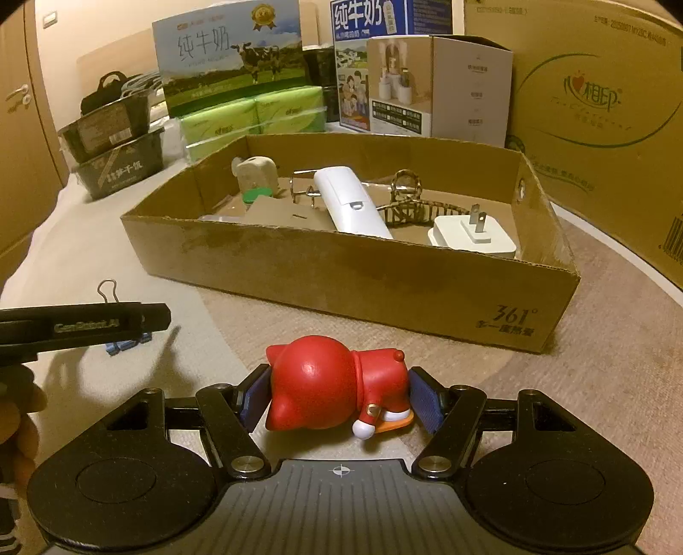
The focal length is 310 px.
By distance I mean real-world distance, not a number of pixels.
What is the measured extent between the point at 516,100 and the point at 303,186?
0.961 ft

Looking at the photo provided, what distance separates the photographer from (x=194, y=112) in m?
0.440

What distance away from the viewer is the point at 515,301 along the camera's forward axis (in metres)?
0.154

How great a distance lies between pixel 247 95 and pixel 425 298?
531mm

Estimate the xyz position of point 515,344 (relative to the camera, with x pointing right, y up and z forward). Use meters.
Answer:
(0.108, -0.030, 0.175)

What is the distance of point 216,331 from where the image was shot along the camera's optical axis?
0.681ft

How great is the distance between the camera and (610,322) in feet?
0.604

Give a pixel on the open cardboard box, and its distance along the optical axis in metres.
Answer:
(354, 273), 0.177 metres

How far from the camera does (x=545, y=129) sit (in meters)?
0.285

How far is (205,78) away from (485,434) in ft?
2.026

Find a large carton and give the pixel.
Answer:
(598, 120)

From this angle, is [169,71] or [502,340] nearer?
[502,340]

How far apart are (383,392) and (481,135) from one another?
338 millimetres

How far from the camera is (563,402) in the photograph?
0.485 ft

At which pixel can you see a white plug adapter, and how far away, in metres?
[472, 237], 0.215 metres

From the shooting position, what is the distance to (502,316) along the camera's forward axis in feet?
0.537

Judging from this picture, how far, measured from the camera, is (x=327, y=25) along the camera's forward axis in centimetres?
130.5

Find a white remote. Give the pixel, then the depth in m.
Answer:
(350, 205), 0.250 m

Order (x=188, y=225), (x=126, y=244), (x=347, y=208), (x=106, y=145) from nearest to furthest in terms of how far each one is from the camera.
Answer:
1. (x=188, y=225)
2. (x=347, y=208)
3. (x=126, y=244)
4. (x=106, y=145)

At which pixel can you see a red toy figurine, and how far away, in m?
[337,391], 0.116 m

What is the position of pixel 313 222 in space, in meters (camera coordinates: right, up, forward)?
(-0.023, 0.061, 0.260)

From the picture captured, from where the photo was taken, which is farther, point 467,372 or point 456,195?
point 456,195
